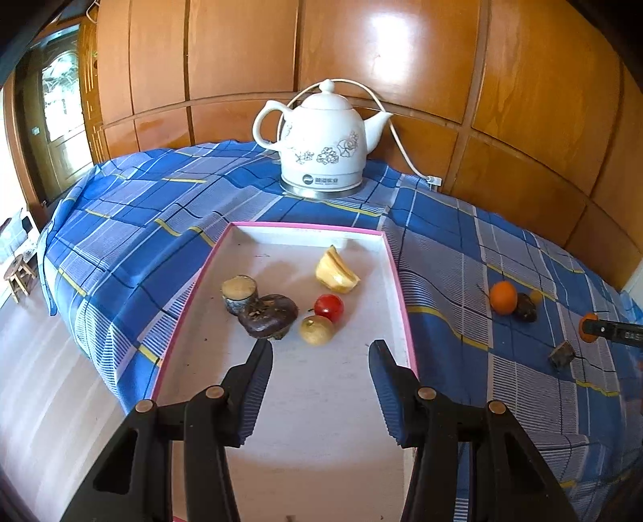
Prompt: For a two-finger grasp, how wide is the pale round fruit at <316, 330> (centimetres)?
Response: About 2.8cm across.

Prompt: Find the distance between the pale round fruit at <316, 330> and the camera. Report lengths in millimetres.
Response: Close to 192mm.

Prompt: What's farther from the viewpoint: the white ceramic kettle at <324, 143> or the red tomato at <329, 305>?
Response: The white ceramic kettle.

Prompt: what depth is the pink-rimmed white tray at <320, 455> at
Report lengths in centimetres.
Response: 14.3cm from the camera.

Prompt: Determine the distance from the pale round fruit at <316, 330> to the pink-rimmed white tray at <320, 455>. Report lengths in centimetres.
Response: approx 9.8cm

